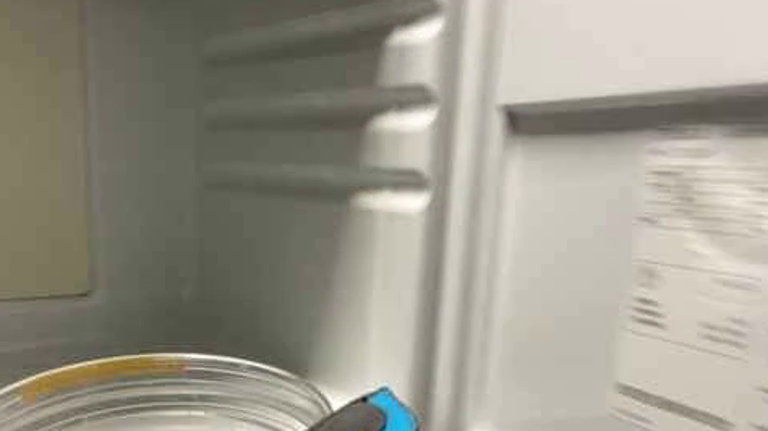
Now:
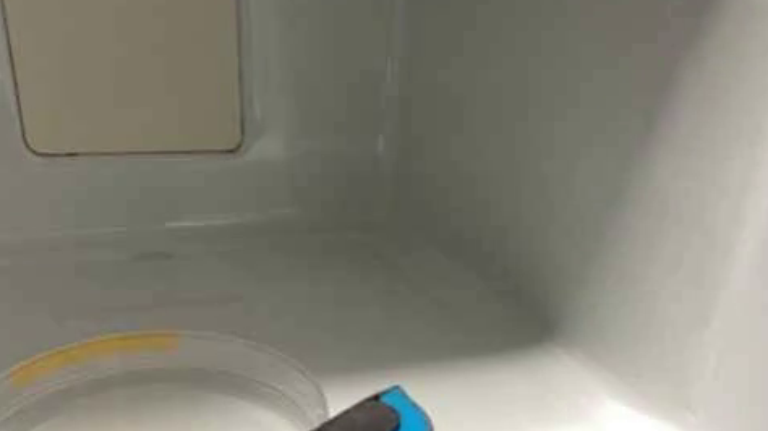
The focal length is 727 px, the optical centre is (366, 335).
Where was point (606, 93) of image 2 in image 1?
[318, 245]
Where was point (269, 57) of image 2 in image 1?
[111, 235]
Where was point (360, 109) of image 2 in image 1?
[173, 266]
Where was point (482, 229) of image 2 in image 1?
[261, 332]
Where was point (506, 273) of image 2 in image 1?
[279, 355]
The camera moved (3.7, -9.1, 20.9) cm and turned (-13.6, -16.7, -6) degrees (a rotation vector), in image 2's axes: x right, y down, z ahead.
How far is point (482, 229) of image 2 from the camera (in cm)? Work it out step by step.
Same point in image 1: (261, 332)
Lens distortion: small
Without the rotation = (261, 332) rotated by (13.6, 16.7, 6) degrees = (485, 155)
Disparity in y = 155 - 229 = -74 px
Pixels from centre = 155 - 335 = -180 px
Depth = (focal length × move down - pixels from centre × move ahead) / disparity = (727 × (-9.1) - (-180) × 20.9) / (-74) = (-6615.7 - (-3762)) / (-74) = -2853.7 / (-74) = 38.6 cm
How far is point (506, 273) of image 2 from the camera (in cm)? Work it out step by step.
Same point in image 1: (279, 355)
Lens distortion: small
Without the rotation = (279, 355) rotated by (13.6, 16.7, 6) degrees = (501, 181)
Disparity in y = 181 - 273 = -92 px
Pixels from centre = 181 - 335 = -154 px
Depth = (focal length × move down - pixels from centre × move ahead) / disparity = (727 × (-9.1) - (-154) × 20.9) / (-92) = (-6615.7 - (-3218.6)) / (-92) = -3397.1 / (-92) = 36.9 cm
